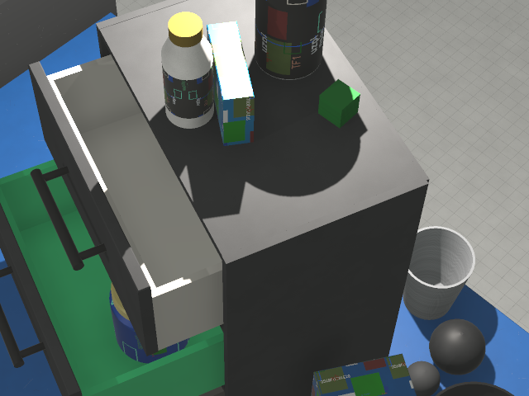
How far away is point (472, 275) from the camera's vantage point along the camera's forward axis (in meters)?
2.512

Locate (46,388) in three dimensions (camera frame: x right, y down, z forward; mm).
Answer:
(-259, 227, 1385)

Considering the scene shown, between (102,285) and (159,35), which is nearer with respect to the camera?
(159,35)

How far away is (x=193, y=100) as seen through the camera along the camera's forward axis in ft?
3.472

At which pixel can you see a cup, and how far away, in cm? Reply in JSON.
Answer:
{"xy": [438, 267], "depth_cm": 145.8}

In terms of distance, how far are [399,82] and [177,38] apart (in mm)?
1865

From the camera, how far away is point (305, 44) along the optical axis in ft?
3.565

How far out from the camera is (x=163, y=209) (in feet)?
3.927

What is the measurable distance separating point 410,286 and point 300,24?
448 millimetres

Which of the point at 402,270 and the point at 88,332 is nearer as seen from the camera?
the point at 402,270

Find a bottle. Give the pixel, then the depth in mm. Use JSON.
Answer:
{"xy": [188, 73], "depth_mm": 1027}

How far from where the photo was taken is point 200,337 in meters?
1.264

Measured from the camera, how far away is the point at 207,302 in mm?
1078

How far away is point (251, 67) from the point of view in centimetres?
113.7

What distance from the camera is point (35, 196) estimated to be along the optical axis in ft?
4.267

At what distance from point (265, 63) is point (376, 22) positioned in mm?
1863

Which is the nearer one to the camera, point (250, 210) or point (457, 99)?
point (250, 210)

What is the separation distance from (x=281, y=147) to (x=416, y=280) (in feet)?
1.174

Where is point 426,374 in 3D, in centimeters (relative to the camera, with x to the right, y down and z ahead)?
(18.9, 20.6, 135.8)
